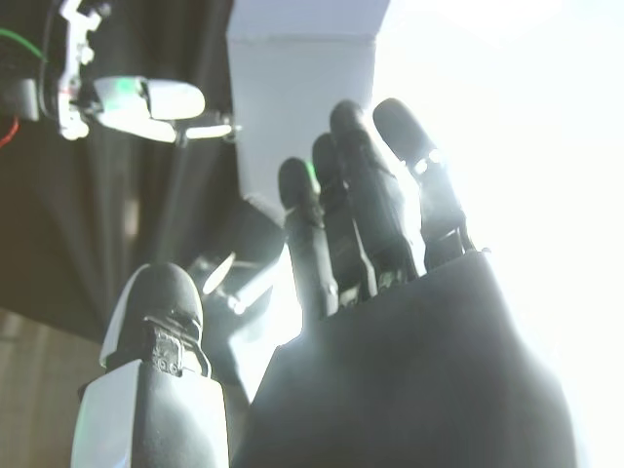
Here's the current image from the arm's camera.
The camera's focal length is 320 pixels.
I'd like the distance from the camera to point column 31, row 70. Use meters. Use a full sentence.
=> The distance from the camera to point column 31, row 70 is 0.328 meters.
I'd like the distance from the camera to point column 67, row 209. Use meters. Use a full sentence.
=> From the viewpoint of this photo, point column 67, row 209 is 0.758 meters away.
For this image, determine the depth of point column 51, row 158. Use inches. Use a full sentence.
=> Point column 51, row 158 sits 28.4 inches from the camera.
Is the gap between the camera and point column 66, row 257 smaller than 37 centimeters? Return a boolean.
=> False
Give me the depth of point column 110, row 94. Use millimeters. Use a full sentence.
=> Point column 110, row 94 is at a depth of 333 millimeters.
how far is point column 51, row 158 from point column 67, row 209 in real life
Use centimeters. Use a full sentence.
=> The Euclidean distance from point column 67, row 209 to point column 51, row 158 measures 11.9 centimeters.
